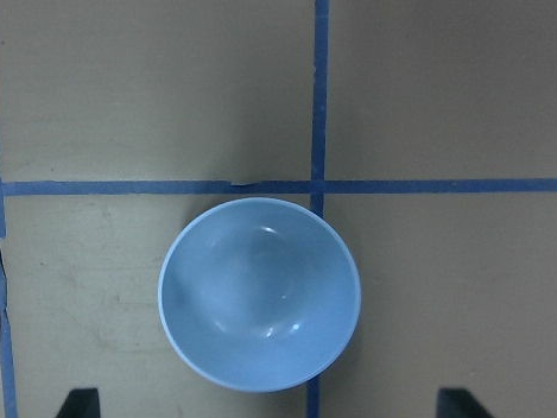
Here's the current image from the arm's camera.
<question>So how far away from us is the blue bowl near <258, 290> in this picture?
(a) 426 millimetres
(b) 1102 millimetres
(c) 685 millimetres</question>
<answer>a</answer>
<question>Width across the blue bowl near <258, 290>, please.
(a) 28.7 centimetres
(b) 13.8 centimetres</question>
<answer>b</answer>
